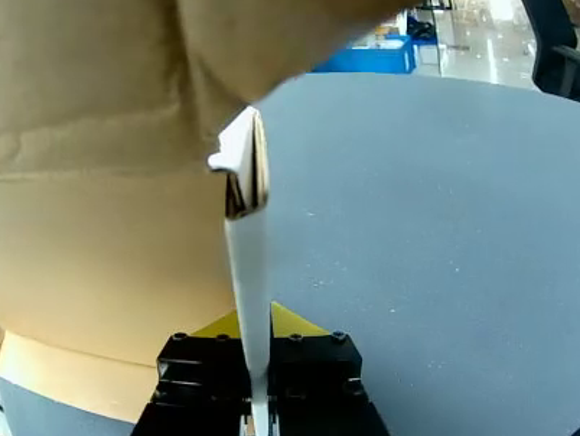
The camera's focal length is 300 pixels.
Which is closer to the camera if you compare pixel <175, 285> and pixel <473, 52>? Pixel <175, 285>.
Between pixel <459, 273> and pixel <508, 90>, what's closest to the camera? Pixel <459, 273>.
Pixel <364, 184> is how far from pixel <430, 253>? Approximately 96 mm.
